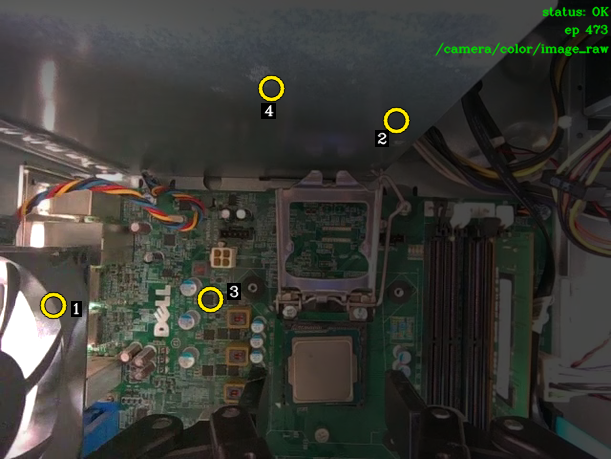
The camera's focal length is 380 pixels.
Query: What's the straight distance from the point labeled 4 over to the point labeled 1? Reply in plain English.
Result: About 11.4 cm.
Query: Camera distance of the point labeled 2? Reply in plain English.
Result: The depth is 10.7 cm.
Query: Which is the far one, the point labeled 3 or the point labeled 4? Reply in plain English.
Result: The point labeled 3 is more distant.
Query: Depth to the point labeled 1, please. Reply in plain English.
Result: Looks like 13.6 cm.
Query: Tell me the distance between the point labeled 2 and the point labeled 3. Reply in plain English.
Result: I get 13.4 cm.
